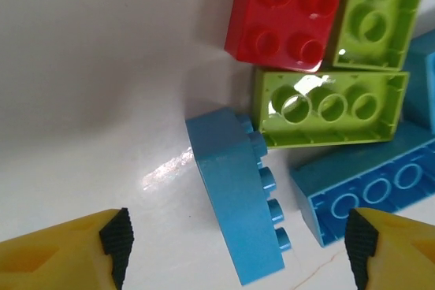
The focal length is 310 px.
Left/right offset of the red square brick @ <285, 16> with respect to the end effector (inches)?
right by 0.6 inches

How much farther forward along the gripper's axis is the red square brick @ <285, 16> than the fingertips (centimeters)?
3.6 centimeters

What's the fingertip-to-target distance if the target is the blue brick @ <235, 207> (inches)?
0.6 inches

